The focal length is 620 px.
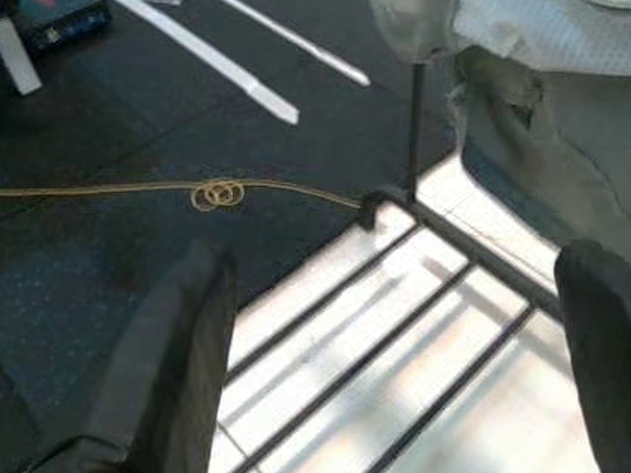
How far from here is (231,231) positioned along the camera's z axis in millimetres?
1073

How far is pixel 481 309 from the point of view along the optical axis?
3.259 feet

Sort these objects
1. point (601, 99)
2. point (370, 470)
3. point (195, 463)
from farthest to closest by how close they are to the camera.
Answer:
1. point (370, 470)
2. point (601, 99)
3. point (195, 463)

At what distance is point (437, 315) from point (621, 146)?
65.7cm

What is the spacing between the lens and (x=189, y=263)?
0.094 meters

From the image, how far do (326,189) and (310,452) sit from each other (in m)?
0.467

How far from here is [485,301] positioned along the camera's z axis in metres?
1.003

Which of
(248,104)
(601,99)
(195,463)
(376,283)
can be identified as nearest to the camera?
(195,463)

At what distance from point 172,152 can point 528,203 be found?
0.886m

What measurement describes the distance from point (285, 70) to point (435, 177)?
459 millimetres

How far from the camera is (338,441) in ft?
2.824

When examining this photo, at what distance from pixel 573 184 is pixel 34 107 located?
1223 mm

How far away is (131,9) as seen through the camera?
156.8 centimetres

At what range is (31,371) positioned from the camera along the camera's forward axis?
92.6 cm

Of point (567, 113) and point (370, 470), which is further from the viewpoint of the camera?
point (370, 470)

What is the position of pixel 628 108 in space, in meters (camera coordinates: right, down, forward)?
(0.179, -0.073, 0.339)

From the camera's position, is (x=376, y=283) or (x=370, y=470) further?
(x=376, y=283)

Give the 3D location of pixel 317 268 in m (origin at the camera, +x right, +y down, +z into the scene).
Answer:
(0.002, 0.052, 1.042)

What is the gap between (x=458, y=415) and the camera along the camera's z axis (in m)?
0.878

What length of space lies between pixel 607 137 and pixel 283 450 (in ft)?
2.117

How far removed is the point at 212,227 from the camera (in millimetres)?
1084

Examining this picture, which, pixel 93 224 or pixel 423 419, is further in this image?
pixel 93 224

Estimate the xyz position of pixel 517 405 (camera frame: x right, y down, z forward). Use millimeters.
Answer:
(286, 238, 878)
